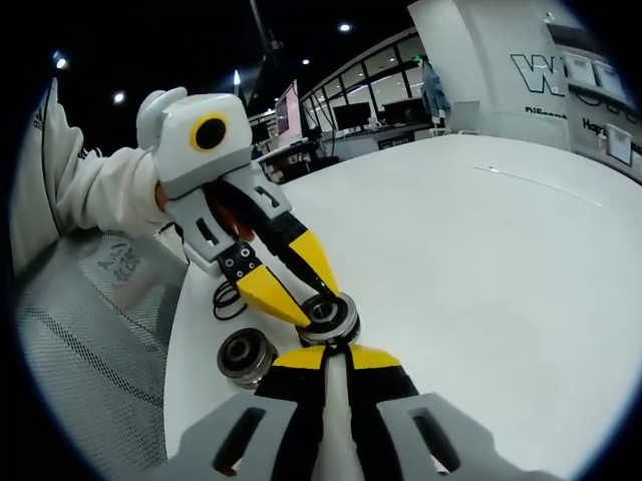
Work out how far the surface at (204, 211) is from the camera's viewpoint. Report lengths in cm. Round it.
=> 13 cm
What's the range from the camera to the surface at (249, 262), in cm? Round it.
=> 12 cm
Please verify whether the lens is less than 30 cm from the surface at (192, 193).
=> yep
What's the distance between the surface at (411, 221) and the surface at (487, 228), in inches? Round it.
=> 3 in
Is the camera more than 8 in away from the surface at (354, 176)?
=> yep
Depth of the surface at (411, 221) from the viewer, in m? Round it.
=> 0.23 m
